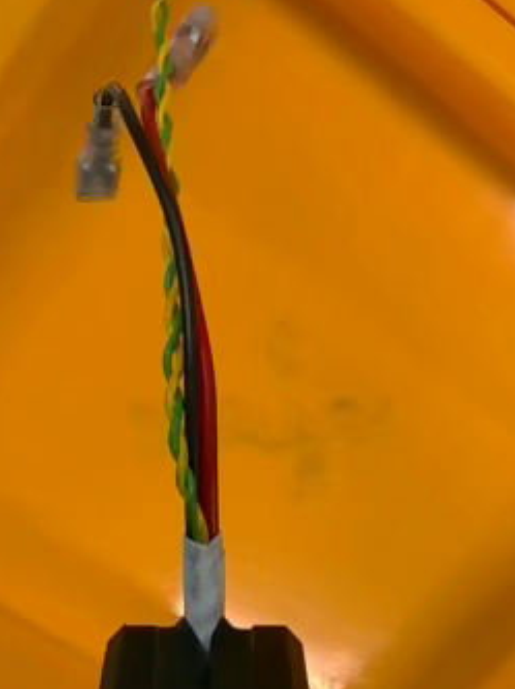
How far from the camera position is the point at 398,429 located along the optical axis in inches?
12.98

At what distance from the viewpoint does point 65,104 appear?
27.0 cm

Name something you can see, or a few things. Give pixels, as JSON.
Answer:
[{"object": "cable", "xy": [172, 298]}]

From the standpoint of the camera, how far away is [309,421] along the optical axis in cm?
32.4

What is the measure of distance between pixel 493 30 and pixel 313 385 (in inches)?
5.95

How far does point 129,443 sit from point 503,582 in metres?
0.170

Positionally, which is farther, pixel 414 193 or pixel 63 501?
pixel 63 501

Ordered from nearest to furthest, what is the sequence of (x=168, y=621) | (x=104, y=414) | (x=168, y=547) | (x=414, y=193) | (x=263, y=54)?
(x=263, y=54) → (x=414, y=193) → (x=104, y=414) → (x=168, y=547) → (x=168, y=621)

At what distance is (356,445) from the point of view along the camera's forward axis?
0.331 meters

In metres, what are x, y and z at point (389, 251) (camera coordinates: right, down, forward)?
(0.048, -0.035, 0.301)

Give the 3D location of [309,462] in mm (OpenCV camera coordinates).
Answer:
(20, 46, 332)

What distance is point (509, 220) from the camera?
0.300 meters

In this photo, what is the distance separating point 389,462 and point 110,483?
0.364ft

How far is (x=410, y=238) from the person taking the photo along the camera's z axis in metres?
0.300

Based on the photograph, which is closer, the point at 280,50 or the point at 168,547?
the point at 280,50

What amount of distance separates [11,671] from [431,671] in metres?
0.180

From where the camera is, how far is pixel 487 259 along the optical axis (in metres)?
0.306

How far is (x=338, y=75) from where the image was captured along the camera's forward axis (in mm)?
275
